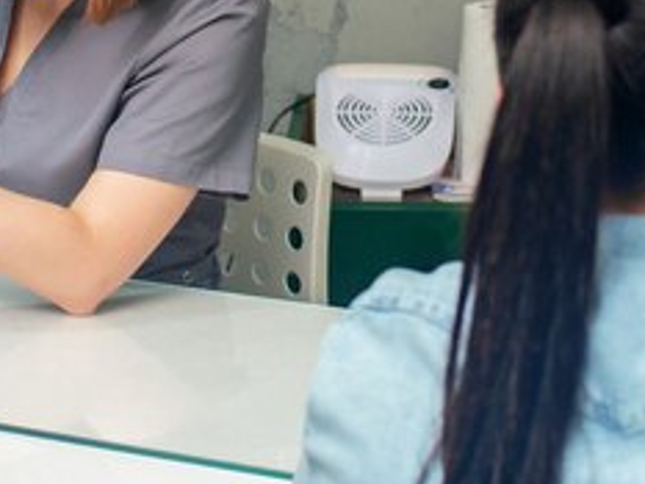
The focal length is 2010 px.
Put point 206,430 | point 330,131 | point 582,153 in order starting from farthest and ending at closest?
point 330,131 > point 206,430 > point 582,153

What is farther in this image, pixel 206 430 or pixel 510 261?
pixel 206 430

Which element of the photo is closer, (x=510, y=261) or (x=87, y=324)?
(x=510, y=261)

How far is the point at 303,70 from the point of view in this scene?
149 inches

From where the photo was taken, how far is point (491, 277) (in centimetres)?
110

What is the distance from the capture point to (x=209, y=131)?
2.18 m

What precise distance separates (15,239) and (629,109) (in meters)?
1.06

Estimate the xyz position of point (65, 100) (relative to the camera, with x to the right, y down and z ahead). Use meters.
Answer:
(-0.29, -0.16, 2.26)

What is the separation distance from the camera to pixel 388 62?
378cm

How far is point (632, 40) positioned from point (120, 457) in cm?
78

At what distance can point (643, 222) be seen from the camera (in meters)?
1.14

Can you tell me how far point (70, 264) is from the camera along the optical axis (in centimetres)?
206

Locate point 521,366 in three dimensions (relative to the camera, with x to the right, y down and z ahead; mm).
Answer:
(108, 67, 1090)

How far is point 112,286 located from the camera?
2091 mm

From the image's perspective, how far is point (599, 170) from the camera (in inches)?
42.9

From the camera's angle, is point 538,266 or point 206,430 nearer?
point 538,266

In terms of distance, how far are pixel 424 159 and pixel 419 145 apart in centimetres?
3

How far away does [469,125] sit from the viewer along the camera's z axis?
3.43m

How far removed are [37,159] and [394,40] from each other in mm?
1600

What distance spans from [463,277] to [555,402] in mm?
93

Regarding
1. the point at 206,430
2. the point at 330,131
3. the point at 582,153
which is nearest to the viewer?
the point at 582,153

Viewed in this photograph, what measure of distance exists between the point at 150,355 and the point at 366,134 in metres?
1.48

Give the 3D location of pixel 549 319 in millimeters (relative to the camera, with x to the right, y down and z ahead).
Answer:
(124, 42, 1095)
